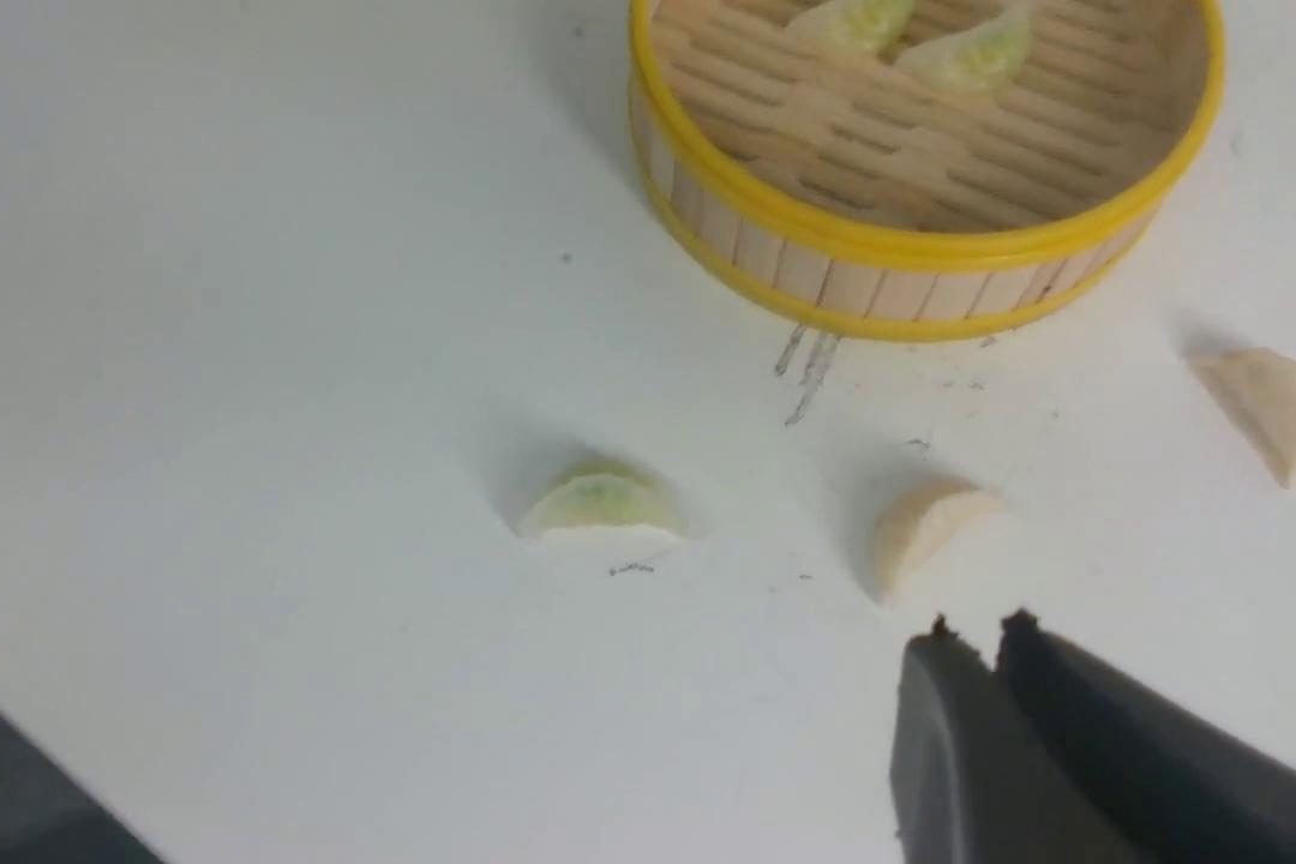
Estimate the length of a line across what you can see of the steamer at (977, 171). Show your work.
Physical span ≈ 19.8 cm
Edges: (640, 171), (1186, 171)
Span in the image = 1186 − 640 = 546 px
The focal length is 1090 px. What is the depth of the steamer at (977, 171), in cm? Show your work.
Distance from the camera = focal length × physical span ÷ span in the image = 1090 × 19.8 ÷ 546 = 39.5 cm
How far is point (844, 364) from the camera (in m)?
0.432
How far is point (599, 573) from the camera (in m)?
0.406
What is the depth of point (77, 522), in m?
0.429
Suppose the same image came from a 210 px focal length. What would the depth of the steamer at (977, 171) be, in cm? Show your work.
Distance from the camera = focal length × physical span ÷ span in the image = 210 × 19.8 ÷ 546 = 7.6 cm
